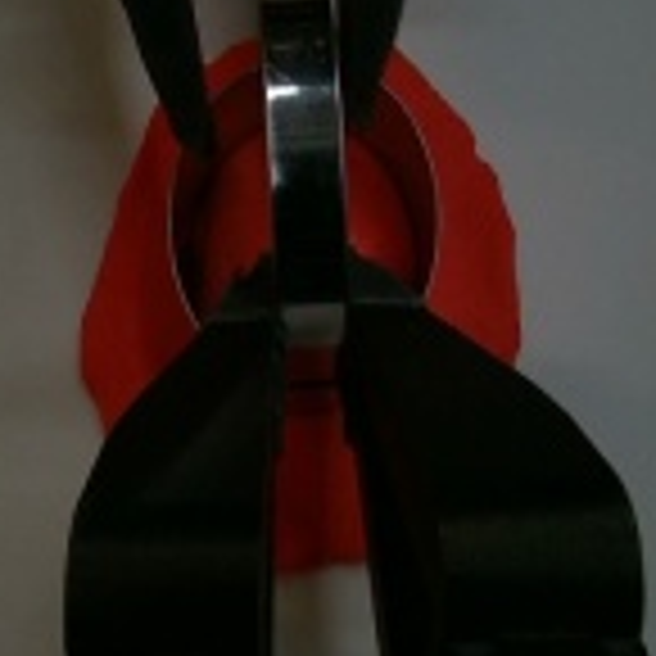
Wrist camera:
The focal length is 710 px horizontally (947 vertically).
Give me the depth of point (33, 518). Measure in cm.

About 14.6 cm.

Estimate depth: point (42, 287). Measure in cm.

About 15.4 cm.

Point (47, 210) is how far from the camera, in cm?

About 15.7 cm.

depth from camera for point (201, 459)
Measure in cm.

About 8.4 cm.

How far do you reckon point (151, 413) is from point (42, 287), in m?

About 0.075 m.

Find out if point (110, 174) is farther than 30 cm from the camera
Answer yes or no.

No.

